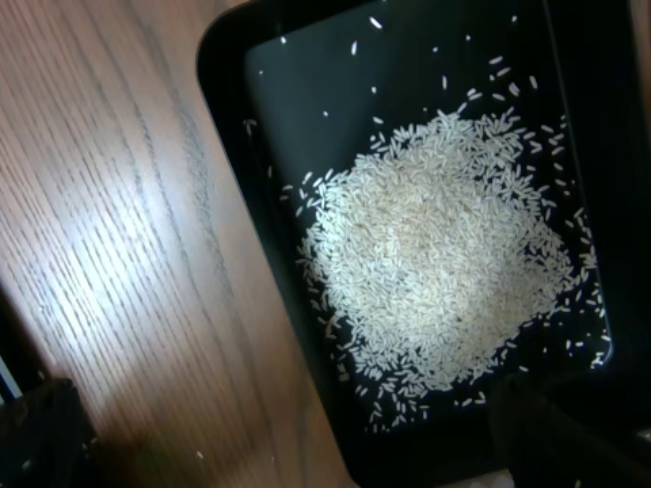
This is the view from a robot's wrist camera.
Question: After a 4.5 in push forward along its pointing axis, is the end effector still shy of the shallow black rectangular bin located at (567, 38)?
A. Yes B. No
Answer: A

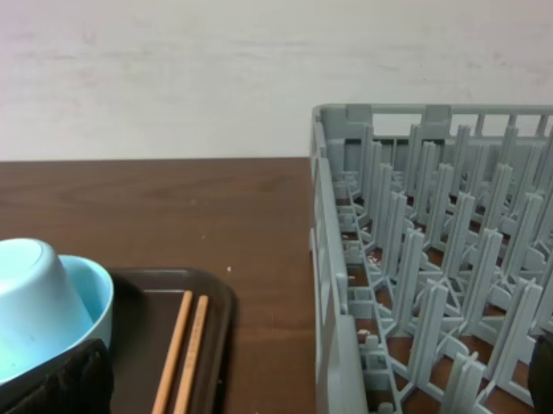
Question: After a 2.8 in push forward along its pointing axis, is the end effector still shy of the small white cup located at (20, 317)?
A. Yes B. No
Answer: A

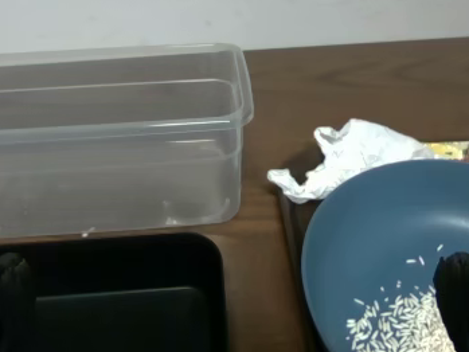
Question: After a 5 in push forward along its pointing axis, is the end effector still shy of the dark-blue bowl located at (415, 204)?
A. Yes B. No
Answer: A

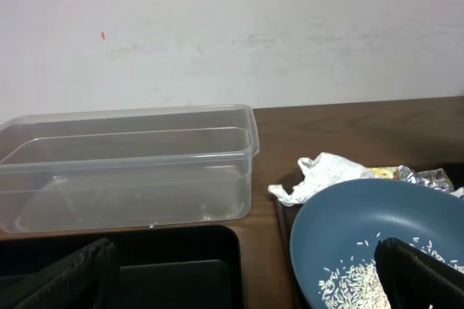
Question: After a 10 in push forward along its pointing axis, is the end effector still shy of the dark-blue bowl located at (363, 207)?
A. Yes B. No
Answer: B

